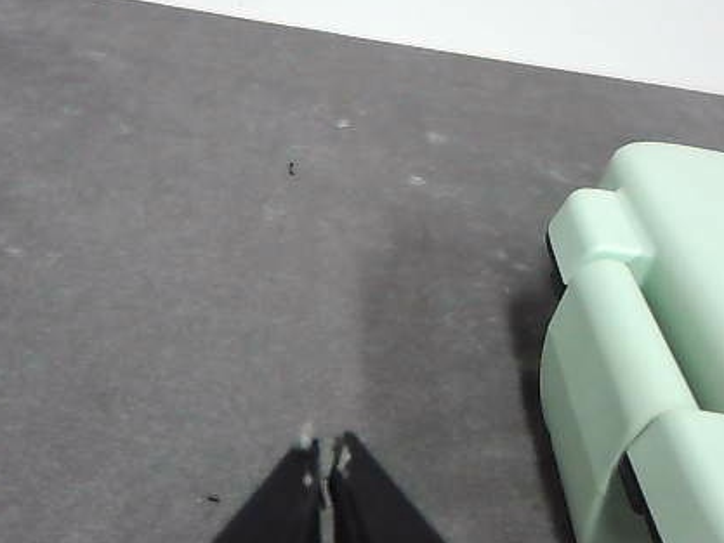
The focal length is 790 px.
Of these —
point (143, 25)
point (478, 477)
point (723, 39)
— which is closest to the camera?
point (478, 477)

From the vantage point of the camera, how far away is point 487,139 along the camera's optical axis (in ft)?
1.789

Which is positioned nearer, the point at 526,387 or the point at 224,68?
the point at 526,387

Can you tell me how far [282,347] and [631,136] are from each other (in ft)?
1.247

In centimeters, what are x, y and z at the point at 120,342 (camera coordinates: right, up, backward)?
(-9.5, -2.8, -30.8)

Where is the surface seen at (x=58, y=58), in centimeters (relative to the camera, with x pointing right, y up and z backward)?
(-21.1, 14.8, -54.0)

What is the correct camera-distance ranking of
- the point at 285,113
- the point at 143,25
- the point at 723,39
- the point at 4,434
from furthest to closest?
the point at 723,39 → the point at 143,25 → the point at 285,113 → the point at 4,434

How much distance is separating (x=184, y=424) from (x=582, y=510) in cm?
13.7

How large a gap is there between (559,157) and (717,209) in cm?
25.5

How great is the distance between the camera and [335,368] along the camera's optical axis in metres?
0.318

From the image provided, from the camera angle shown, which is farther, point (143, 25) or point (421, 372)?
point (143, 25)

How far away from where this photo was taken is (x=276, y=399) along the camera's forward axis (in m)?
0.298

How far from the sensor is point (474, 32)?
693mm

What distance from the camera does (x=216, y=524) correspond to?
0.247 metres

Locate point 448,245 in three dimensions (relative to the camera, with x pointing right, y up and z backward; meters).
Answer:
(0.045, 0.014, -0.415)

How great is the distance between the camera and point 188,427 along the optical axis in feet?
0.912

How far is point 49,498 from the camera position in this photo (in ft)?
0.798

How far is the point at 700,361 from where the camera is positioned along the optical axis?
23.1 centimetres

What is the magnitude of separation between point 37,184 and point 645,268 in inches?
11.44

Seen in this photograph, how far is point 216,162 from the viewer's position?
0.450 metres

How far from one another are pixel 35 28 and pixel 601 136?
426 mm

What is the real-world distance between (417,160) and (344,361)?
0.689 ft

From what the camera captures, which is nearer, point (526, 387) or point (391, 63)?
point (526, 387)
